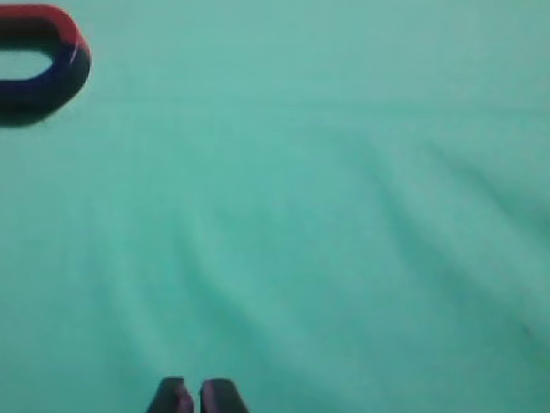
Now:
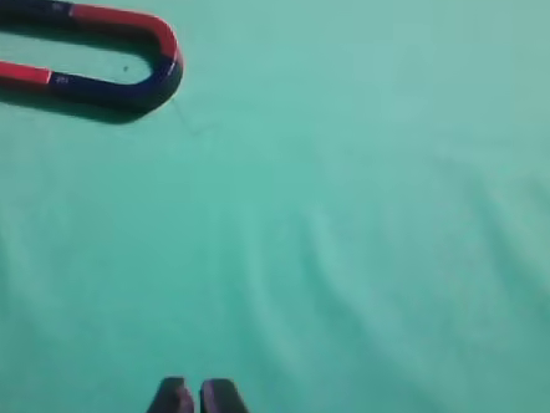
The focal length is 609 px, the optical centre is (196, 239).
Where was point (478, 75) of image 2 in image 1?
[389, 42]
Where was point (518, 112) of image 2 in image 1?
[437, 78]
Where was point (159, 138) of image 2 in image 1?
[32, 144]
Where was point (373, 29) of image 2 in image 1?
[270, 5]
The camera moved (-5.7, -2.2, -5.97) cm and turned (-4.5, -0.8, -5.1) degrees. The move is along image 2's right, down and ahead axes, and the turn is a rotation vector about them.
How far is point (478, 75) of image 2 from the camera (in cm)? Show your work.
Same point in image 1: (389, 42)
Lens distortion: small
Without the rotation = (389, 42) rotated by (4.5, 0.8, 5.1) degrees = (423, 6)
Disparity in y = 6 - 75 = -69 px
Pixels from centre = 6 - 239 = -233 px
Depth = (focal length * move down - pixels from centre * move ahead) / disparity = (609 * (-2.2) - (-233) * (-5.97)) / (-69) = (-1339.8 - 1391.01) / (-69) = -2730.81 / (-69) = 39.6 cm
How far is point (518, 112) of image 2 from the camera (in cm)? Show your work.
Same point in image 1: (437, 78)
Lens distortion: small
Without the rotation = (437, 78) rotated by (4.5, 0.8, 5.1) degrees = (469, 48)
Disparity in y = 48 - 112 = -64 px
Pixels from centre = 48 - 239 = -191 px
Depth = (focal length * move down - pixels from centre * move ahead) / disparity = (609 * (-2.2) - (-191) * (-5.97)) / (-64) = (-1339.8 - 1140.27) / (-64) = -2480.07 / (-64) = 38.8 cm
